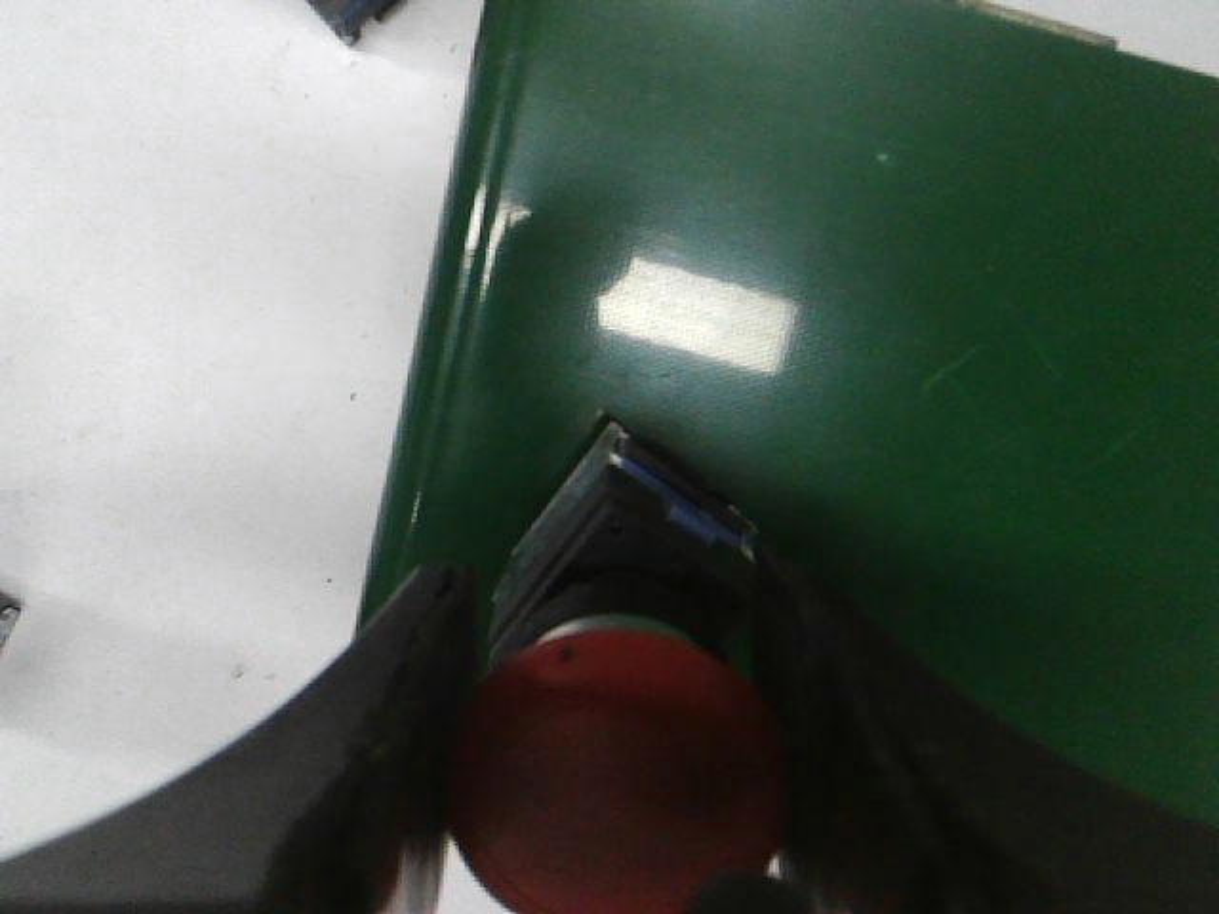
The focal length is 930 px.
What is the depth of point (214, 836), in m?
0.063
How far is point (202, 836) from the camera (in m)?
0.063
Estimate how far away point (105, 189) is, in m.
0.228
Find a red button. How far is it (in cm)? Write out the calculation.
Location: (619, 760)
Edge pixels: (454, 772), (781, 772)
Apparent size = 781 - 454 = 327 px
True size: about 3.7 cm
Depth = focal length * true size / apparent size = 930 * 3.7 / 327 = 10.5 cm
